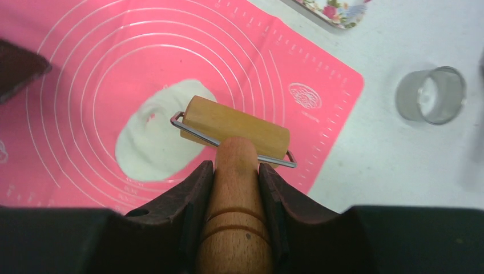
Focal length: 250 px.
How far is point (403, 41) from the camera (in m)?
0.31
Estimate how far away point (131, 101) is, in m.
0.26
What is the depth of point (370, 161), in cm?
32.8
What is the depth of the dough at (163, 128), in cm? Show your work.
True size ≈ 7.8 cm
Endpoints: (141, 106), (193, 158)
Size in pixels = √((193 - 141)² + (158 - 106)²) = 74 px
Distance from the camera = focal length × true size / size in pixels = 250 × 7.8 / 74 = 26.4 cm
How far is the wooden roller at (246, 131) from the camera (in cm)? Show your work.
True size ≈ 9.8 cm
Endpoints: (186, 110), (287, 146)
Size in pixels = √((287 - 186)² + (146 - 110)²) = 107 px
Distance from the camera = focal length × true size / size in pixels = 250 × 9.8 / 107 = 22.9 cm
